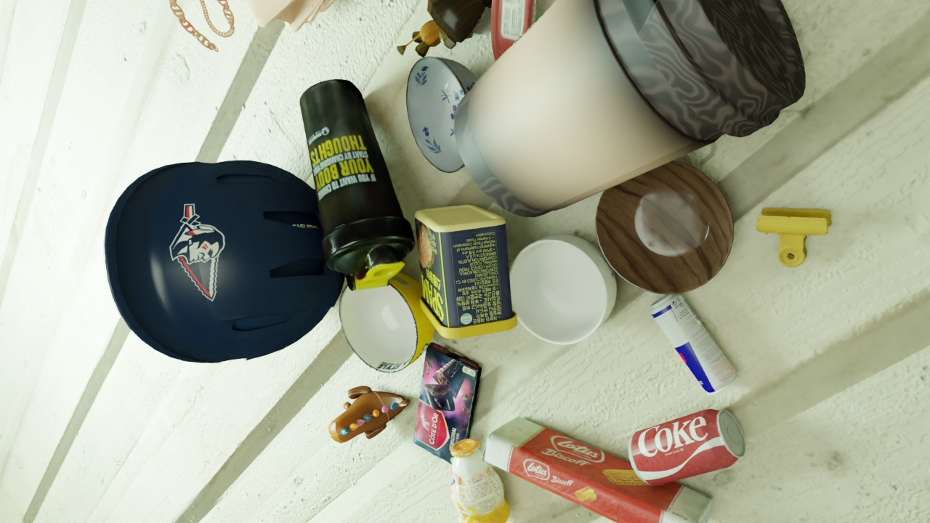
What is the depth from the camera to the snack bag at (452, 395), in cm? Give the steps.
Edge pixels: (455, 352), (436, 456)
Actual size across the line of sight ≈ 12.8 cm
Size in the image = √((455 − 436)² + (456 − 352)²) = 106 px
Focal length ≈ 670 px
Distance from the camera = focal length × actual size / size in the image = 670 × 12.8 / 106 = 80.9 cm
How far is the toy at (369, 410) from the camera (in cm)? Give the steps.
Edge pixels: (328, 432), (410, 400)
Actual size across the line of sight ≈ 10.9 cm
Size in the image = √((410 − 328)² + (432 − 400)²) = 88 px
Distance from the camera = focal length × actual size / size in the image = 670 × 10.9 / 88 = 83.0 cm
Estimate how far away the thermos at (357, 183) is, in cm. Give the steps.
Edge pixels: (309, 87), (376, 266)
Actual size across the line of sight ≈ 20.3 cm
Size in the image = √((376 − 309)² + (266 − 87)²) = 191 px
Distance from the camera = focal length × actual size / size in the image = 670 × 20.3 / 191 = 71.2 cm
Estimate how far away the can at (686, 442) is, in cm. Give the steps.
Edge pixels: (629, 460), (743, 431)
Actual size across the line of sight ≈ 10.9 cm
Size in the image = √((743 − 629)² + (460 − 431)²) = 118 px
Distance from the camera = focal length × actual size / size in the image = 670 × 10.9 / 118 = 61.9 cm
